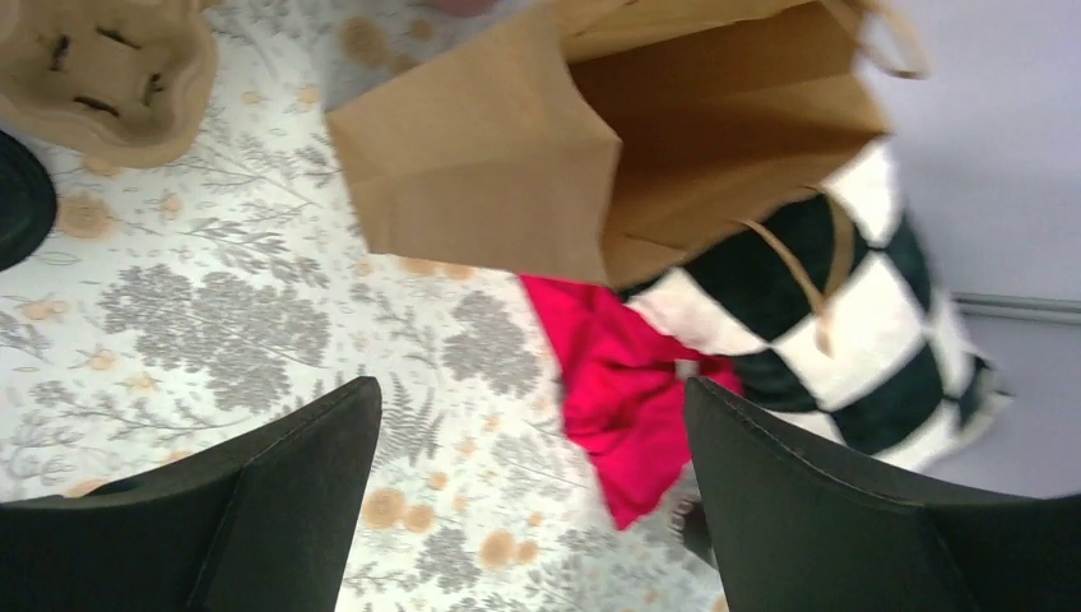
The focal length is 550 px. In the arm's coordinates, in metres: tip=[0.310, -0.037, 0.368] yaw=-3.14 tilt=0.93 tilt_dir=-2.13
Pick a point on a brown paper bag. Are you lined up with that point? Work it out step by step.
Brown paper bag: at (538, 168)
Where the gripper would land if it went straight down: (279, 288)
Error right in the picture ≈ 0.063 m
Error up in the picture ≈ 0.071 m
Picture right, in the arm's axes = (cos(yaw), sin(yaw)) = (cos(-3.14), sin(-3.14)) = (-1.000, -0.002)
Picture up, in the arm's axes = (-sin(yaw), cos(yaw)) = (0.002, -1.000)
Move = error right × picture right + error up × picture up = 0.063 × (-1.000, -0.002) + 0.071 × (0.002, -1.000) = (-0.063, -0.071) m
New position = tip + move = (0.310, -0.037) + (-0.063, -0.071) = (0.247, -0.108) m
Distance to move = √((-0.063)² + (-0.071)²) = 0.095 m
Lined up (within 0.02 m)? 0.095 ≥ 0.02, so no
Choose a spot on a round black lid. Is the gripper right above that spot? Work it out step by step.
Round black lid: at (28, 194)
Where the gripper would land if it went straight down: (279, 288)
Error right in the picture ≈ -0.141 m
Error up in the picture ≈ 0.066 m
Picture right, in the arm's axes = (cos(yaw), sin(yaw)) = (cos(-3.14), sin(-3.14)) = (-1.000, -0.002)
Picture up, in the arm's axes = (-sin(yaw), cos(yaw)) = (0.002, -1.000)
Move = error right × picture right + error up × picture up = -0.141 × (-1.000, -0.002) + 0.066 × (0.002, -1.000) = (0.141, -0.066) m
New position = tip + move = (0.310, -0.037) + (0.141, -0.066) = (0.451, -0.103) m
Distance to move = √(0.141² + (-0.066)²) = 0.156 m
Lined up (within 0.02 m)? 0.156 ≥ 0.02, so no
